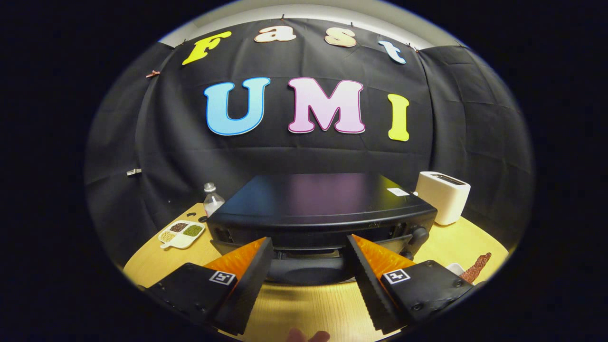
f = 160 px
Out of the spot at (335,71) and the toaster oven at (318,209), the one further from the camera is the spot at (335,71).
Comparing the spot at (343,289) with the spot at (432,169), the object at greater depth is the spot at (432,169).
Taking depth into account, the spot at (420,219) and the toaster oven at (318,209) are 14.9 centimeters apart.
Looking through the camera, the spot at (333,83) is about 58.9 centimeters away.
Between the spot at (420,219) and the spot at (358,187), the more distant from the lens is the spot at (358,187).
